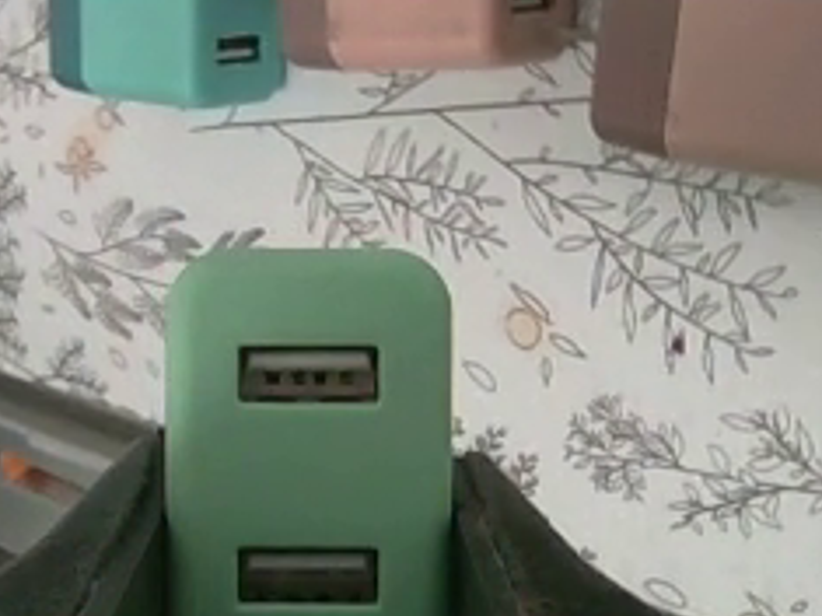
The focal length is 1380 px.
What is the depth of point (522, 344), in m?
0.25
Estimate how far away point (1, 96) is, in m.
0.35
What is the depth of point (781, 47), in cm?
17.5
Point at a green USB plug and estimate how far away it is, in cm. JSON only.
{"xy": [309, 383], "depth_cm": 12.2}
